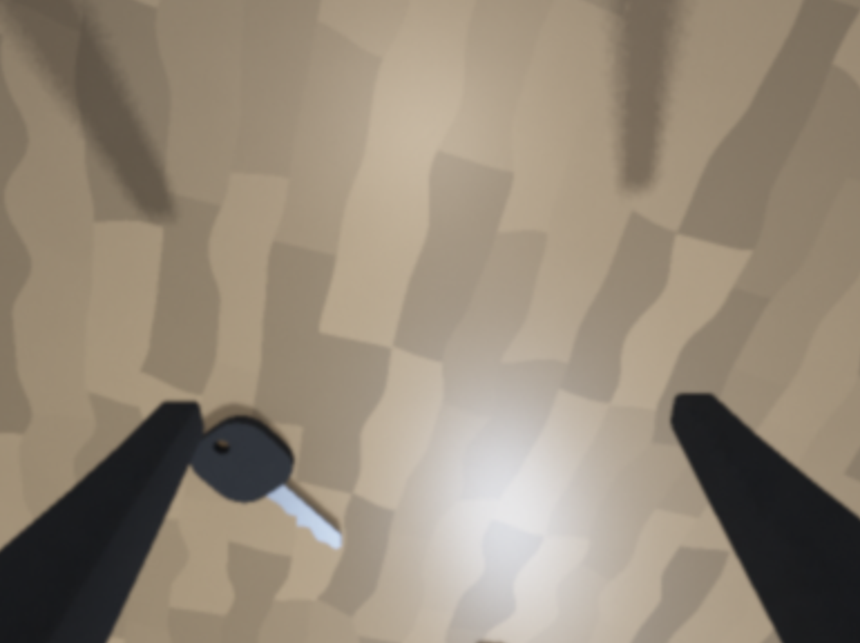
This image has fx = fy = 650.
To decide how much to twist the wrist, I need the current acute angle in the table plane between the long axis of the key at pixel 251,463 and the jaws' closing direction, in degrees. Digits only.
54

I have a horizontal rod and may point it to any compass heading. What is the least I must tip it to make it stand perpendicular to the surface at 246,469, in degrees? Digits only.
90

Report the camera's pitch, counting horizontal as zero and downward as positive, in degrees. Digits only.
62

